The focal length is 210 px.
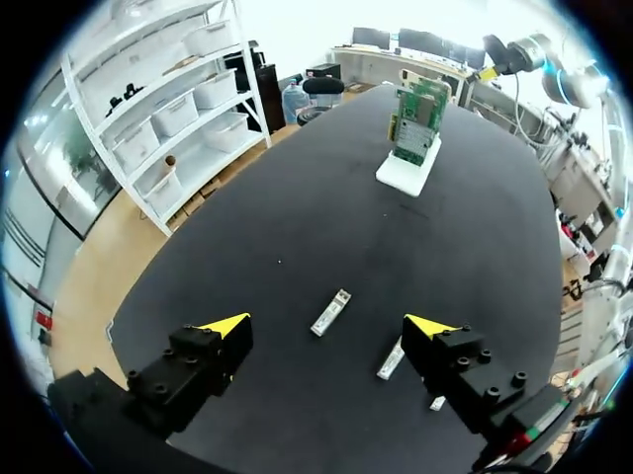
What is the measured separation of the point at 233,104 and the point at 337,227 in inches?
57.27

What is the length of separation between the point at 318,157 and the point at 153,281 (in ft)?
1.21

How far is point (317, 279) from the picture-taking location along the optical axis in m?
0.25

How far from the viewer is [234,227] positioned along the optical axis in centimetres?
29.4

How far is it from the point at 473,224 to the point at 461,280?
110 millimetres

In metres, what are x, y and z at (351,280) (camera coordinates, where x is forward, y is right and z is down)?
(0.243, 0.030, 0.047)

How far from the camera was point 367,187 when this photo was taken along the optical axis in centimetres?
32.4

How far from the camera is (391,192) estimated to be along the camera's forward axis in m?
0.32

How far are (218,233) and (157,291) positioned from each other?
14.1 cm

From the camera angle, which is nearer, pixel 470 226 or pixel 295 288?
pixel 295 288

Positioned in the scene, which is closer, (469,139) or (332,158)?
(332,158)

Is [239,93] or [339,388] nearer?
[339,388]

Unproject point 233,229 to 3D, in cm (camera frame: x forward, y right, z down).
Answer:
(29.2, -13.9, -1.8)

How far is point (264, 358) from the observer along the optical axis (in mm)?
196

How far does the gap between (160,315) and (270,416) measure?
207 millimetres

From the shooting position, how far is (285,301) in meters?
0.23

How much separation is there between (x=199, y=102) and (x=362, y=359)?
1.70 metres

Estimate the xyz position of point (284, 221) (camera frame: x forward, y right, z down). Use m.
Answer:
(0.295, -0.060, -0.029)

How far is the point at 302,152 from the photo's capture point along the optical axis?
385mm

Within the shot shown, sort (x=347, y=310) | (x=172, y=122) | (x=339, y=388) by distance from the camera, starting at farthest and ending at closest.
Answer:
(x=172, y=122) > (x=347, y=310) > (x=339, y=388)

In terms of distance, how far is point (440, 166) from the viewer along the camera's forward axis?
35.4cm

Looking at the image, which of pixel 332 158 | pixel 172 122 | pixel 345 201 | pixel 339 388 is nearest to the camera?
pixel 339 388

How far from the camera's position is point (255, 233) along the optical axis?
0.939 feet
